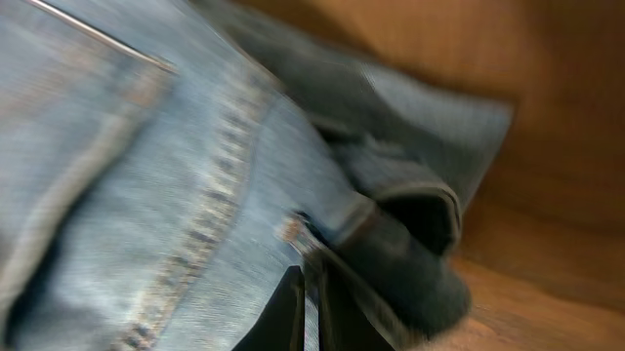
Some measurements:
Prompt: what is distance of pixel (x=594, y=332) to the camera
Give it in cm. No need to be exact. Digits only.
Response: 11

Prompt: For pixel (x=44, y=193) and pixel (x=240, y=68), how much farther from the camera is the first? Give it in cm. No need to be exact. Digits only.
Response: 4

Prompt: Which is nearer in depth, pixel (x=598, y=152) or pixel (x=193, y=19)?
Response: pixel (x=598, y=152)

Prompt: Can you estimate how far pixel (x=594, y=332) is from pixel (x=240, y=68)? Give it in cm. No need to be exact. Digits only.
Response: 17

